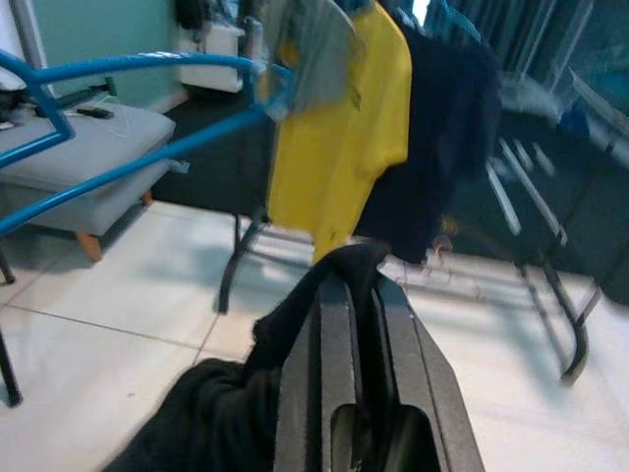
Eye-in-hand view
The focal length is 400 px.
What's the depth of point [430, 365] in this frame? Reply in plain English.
From the viewpoint of this photo, point [430, 365] is 7.4 centimetres away.
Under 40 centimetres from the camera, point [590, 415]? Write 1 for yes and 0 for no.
0
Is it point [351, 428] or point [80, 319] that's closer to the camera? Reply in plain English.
Of point [80, 319] and point [351, 428], the one nearer the lens is point [351, 428].
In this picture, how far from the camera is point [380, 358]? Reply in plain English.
The photo places point [380, 358] at a depth of 7.5 centimetres.
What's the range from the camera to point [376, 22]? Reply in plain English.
Seen from the camera, point [376, 22] lies at a depth of 67.8 centimetres.
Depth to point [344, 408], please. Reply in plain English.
The distance between the lens and point [344, 408] is 6.5 centimetres.
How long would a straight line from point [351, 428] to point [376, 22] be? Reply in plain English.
The distance separating point [351, 428] and point [376, 22] is roughly 73.5 centimetres.
